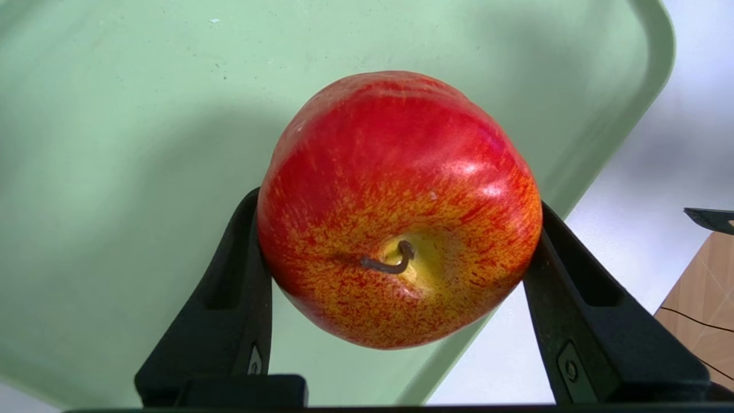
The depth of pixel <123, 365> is 0.173 m.
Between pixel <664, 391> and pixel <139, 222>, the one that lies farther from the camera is pixel <139, 222>.
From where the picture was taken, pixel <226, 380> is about 0.061 m away.
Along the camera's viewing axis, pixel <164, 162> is 0.170 m out.
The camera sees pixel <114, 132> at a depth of 0.163 m.
